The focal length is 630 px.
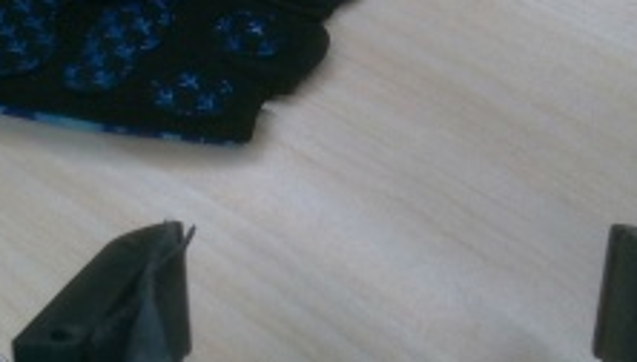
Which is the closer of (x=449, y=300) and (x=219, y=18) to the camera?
(x=449, y=300)

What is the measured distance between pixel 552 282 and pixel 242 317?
6.4 centimetres

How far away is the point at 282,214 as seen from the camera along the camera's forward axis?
13.7 centimetres

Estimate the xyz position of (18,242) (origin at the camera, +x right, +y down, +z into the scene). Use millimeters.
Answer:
(-66, 14, 139)

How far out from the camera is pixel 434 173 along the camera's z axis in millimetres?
139

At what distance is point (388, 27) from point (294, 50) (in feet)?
0.08

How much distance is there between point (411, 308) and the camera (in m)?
0.13

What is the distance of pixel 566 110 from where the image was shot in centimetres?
14.4

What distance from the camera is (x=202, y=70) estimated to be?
15.0cm

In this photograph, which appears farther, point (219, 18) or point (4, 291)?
point (219, 18)

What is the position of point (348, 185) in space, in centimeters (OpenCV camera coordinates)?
(0.7, 0.1, 13.9)

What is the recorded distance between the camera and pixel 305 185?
140 mm

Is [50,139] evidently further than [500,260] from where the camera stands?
Yes

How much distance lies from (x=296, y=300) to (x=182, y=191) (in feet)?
0.12

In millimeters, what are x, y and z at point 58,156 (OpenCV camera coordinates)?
(-61, -6, 148)

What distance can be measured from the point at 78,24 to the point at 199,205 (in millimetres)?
55

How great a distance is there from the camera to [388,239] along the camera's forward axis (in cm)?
13.3

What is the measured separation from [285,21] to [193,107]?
0.03 meters

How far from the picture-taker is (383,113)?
147 millimetres

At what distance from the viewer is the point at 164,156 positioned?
14.6cm
